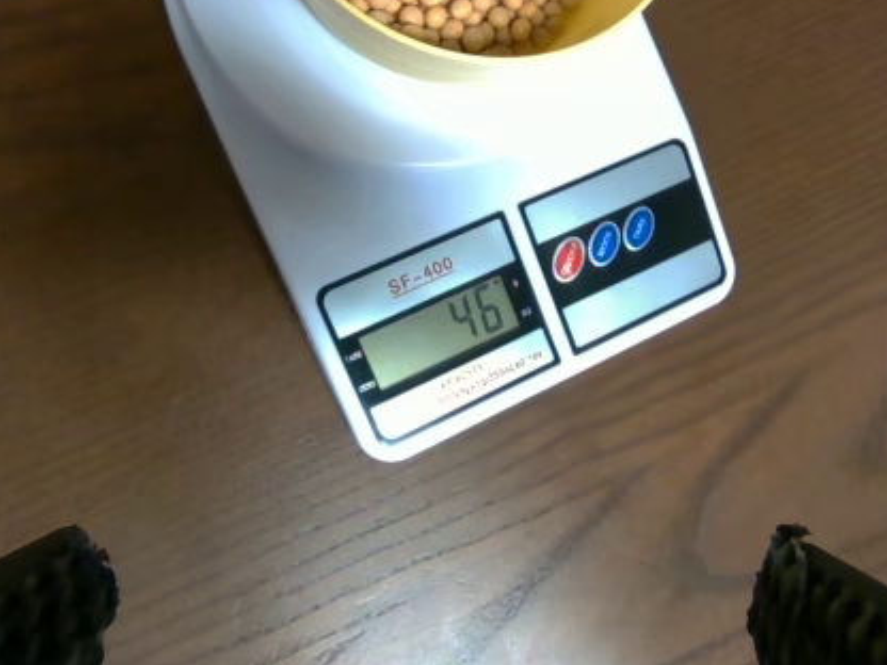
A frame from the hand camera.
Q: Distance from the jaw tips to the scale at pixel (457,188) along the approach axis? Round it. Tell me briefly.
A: The approach-axis offset between the TCP and the scale at pixel (457,188) is 6 in.
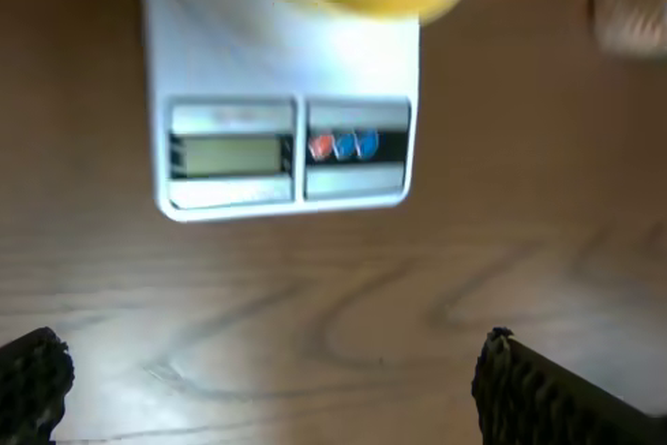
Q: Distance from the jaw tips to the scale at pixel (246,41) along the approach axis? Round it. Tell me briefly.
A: The approach-axis offset between the TCP and the scale at pixel (246,41) is 7 in.
